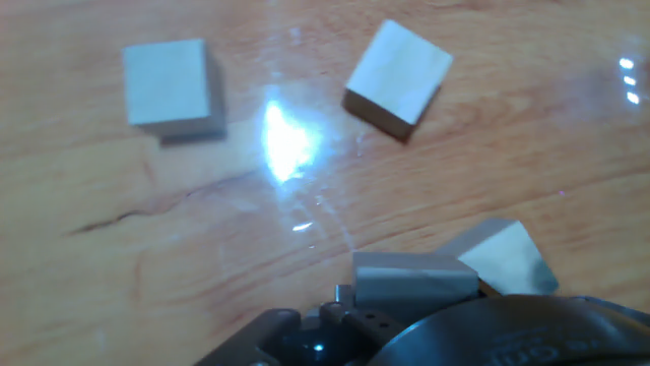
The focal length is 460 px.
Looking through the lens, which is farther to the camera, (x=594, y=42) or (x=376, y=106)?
(x=594, y=42)

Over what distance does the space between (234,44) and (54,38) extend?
0.13 m

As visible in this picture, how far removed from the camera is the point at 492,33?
13.31 inches

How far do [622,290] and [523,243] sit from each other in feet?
0.37

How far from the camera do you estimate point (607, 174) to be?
1.096 ft

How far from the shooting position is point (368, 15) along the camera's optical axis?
33.7 cm

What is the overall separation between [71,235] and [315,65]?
0.21 meters

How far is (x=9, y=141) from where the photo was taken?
32.7 cm

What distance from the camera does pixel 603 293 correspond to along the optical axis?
33.0 cm

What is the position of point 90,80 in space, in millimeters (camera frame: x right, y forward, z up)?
(-173, 331, 75)

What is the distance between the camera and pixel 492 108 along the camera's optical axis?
0.34 meters

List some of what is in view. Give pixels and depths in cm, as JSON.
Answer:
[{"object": "cube", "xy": [412, 275], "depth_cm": 17.9}]

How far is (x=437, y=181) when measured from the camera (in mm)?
332

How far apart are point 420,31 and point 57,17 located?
26.4 centimetres

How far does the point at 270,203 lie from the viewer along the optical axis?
1.077 ft

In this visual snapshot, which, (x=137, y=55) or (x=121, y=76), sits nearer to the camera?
(x=137, y=55)

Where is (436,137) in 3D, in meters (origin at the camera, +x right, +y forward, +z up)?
(0.076, 0.333, 0.034)
